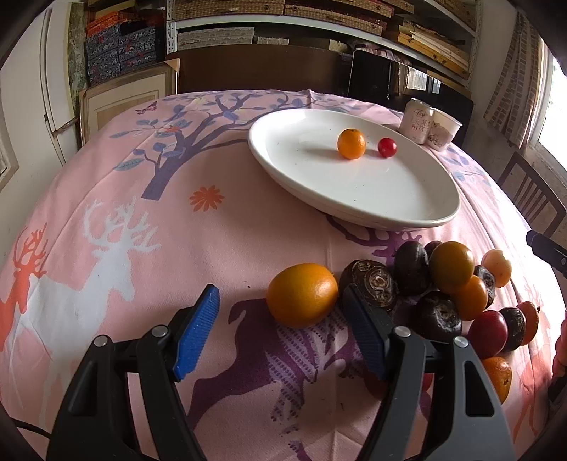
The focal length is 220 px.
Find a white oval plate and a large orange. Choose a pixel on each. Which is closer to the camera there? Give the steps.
White oval plate: at (390, 199), depth ≈ 20.6 cm
Large orange: at (302, 294), depth ≈ 10.5 cm
Comparison: 10.5 < 20.6
Closer: large orange
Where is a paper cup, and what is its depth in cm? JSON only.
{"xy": [443, 129], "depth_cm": 32.1}
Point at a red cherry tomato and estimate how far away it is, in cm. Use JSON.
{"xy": [387, 147], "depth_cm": 26.3}
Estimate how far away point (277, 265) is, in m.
0.152
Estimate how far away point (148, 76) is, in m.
0.720
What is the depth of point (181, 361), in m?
0.062
